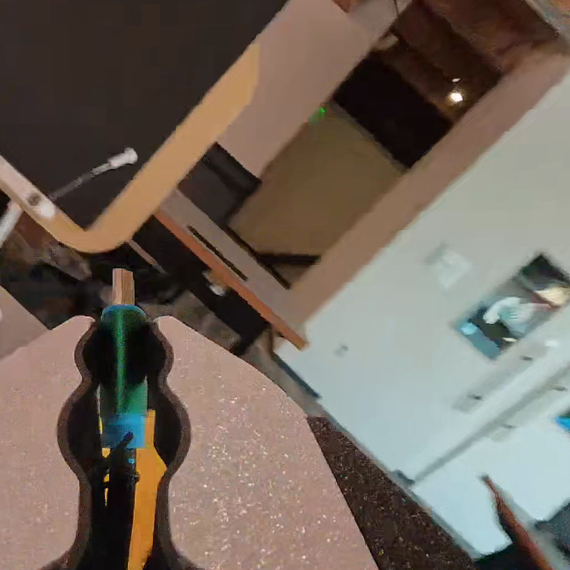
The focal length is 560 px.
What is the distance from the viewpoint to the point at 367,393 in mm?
5001

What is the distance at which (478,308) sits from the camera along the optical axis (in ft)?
16.138

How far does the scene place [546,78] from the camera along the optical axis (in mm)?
5085

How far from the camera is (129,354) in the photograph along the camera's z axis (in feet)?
0.406

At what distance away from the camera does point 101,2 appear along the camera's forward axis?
474 millimetres

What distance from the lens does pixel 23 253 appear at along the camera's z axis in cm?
257.5

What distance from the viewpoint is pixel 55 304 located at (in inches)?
92.35

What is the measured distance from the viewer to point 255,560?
6.9 cm

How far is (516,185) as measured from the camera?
4796mm
